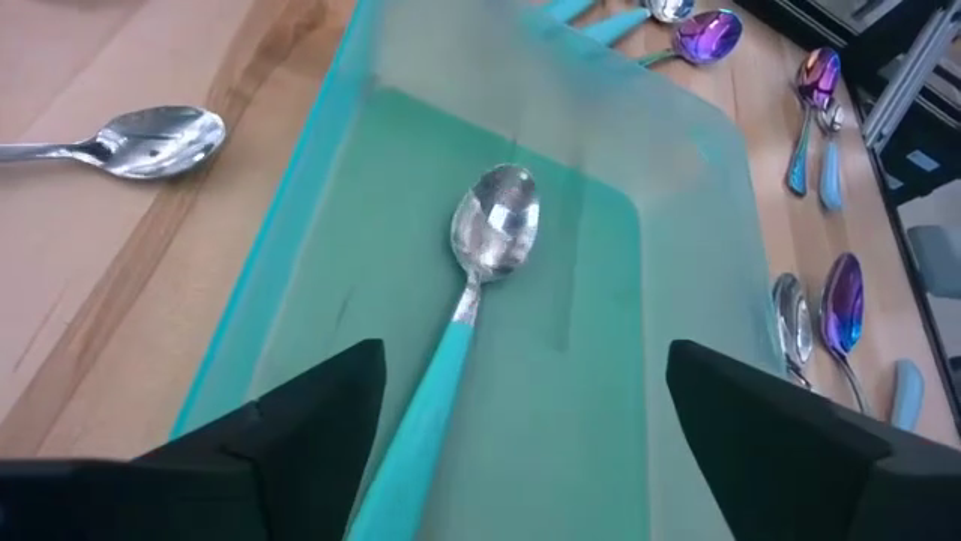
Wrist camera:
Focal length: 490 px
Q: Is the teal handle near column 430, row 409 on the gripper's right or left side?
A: left
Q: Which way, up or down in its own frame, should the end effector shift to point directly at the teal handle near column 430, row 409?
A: down
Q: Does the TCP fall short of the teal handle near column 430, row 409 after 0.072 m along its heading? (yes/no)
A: no
